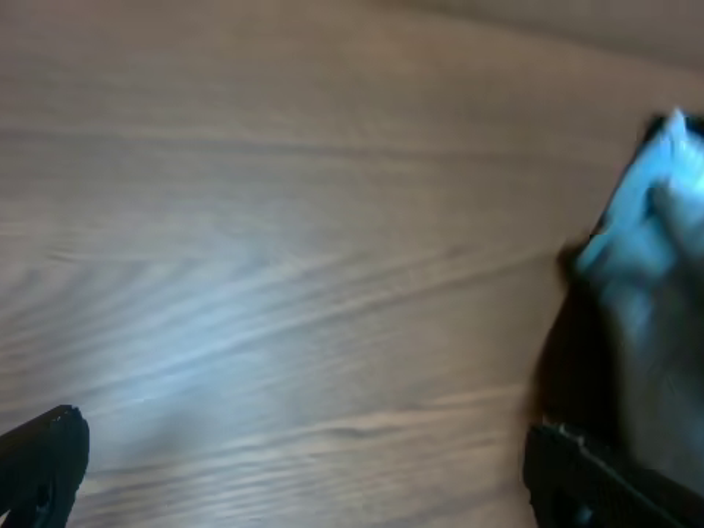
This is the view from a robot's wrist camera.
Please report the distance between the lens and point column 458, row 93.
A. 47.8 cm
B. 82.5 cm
A
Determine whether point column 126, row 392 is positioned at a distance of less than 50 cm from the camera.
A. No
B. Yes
B
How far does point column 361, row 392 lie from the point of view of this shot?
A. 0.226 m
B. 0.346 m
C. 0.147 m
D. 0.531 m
B
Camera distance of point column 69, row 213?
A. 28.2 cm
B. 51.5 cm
A
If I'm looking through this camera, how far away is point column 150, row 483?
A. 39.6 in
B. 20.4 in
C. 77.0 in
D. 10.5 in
D
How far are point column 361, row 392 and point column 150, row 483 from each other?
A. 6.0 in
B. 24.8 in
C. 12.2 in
A
